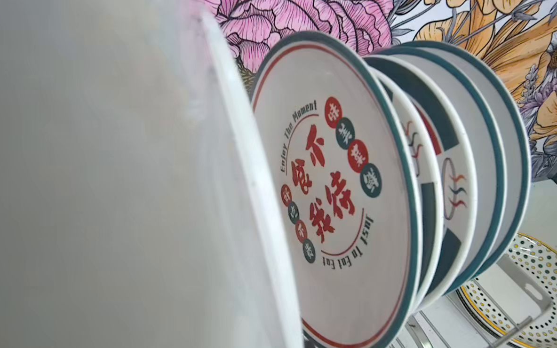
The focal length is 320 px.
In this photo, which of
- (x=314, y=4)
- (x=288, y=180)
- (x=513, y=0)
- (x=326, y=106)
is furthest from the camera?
(x=513, y=0)

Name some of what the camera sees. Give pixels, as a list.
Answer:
- round white ceramic plate [38, 202]

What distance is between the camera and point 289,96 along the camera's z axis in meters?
0.234

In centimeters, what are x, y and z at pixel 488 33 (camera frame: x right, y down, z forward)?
(31.2, -19.6, 47.3)

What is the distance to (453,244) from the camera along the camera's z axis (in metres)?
0.180

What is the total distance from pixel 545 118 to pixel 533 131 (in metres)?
0.030

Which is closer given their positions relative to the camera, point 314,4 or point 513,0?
point 314,4

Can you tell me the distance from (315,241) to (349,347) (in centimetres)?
7.3

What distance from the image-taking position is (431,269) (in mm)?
166

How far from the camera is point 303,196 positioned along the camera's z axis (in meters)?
0.249

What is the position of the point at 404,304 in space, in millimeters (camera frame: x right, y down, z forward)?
(62, 60, 153)

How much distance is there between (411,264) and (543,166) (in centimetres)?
84.1

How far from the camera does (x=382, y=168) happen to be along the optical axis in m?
0.167

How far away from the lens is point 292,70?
0.715 ft

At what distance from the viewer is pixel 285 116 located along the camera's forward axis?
0.247 m

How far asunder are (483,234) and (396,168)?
0.076 metres

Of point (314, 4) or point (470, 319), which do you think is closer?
point (314, 4)

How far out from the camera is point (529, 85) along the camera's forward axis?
1.855 ft
